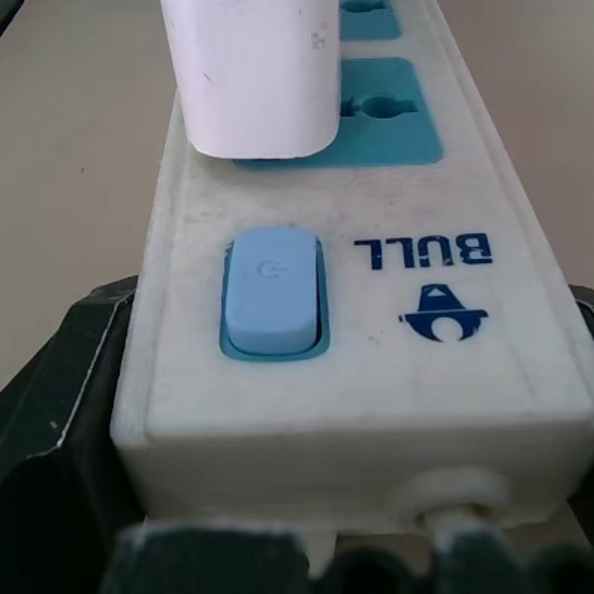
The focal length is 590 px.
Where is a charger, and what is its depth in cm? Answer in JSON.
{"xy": [241, 12], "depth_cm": 6.9}
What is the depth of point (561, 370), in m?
0.064
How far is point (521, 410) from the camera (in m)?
0.061
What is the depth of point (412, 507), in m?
0.068
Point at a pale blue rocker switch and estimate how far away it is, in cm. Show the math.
Position in the image: (271, 289)
Edges: (223, 291), (320, 291)
Span in pixels = 320 − 223 = 97 px
Real span ≈ 1.1 cm
Depth = focal length × real span ÷ span in pixels = 590 × 1.1 ÷ 97 = 6.7 cm
